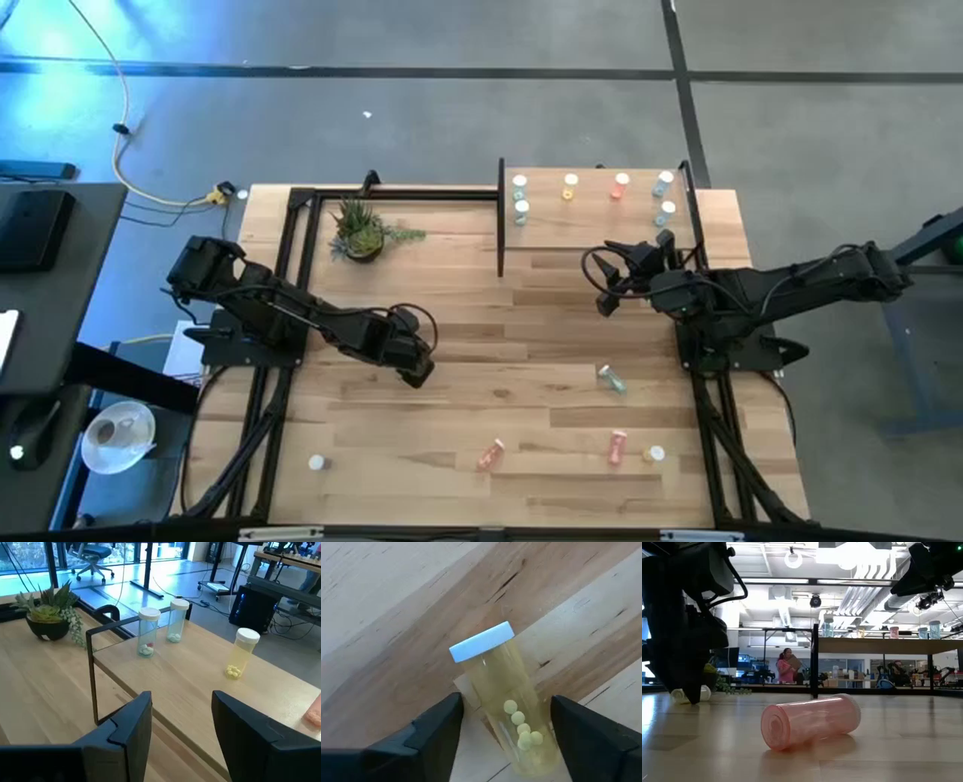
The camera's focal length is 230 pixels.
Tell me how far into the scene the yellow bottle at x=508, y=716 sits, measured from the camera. About 0.092 m.
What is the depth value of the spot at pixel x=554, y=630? About 0.100 m.
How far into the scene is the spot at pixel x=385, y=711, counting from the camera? About 0.103 m.
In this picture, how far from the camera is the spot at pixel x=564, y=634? About 0.100 m.
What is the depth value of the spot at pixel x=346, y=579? About 0.098 m.
